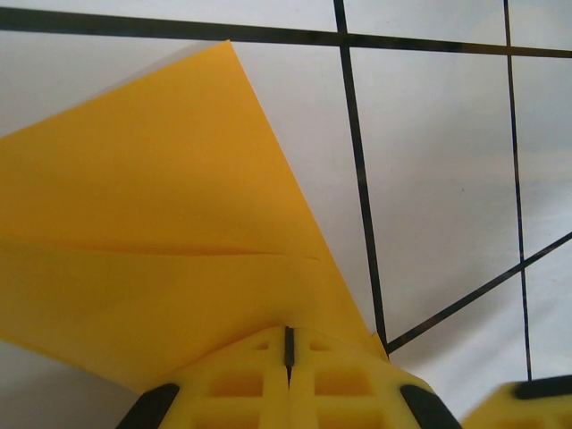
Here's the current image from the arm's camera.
The front-to-back separation from pixel (x=374, y=373) back to pixel (x=522, y=38) is 94 millimeters.
Comparing how far pixel (x=435, y=77) and pixel (x=506, y=330) are from the camera, the farther is pixel (x=506, y=330).
In the depth comparison of pixel (x=416, y=283) and pixel (x=37, y=274), the closer one is pixel (x=37, y=274).
Along the camera's viewing axis, pixel (x=147, y=111) is 75 millimeters out.
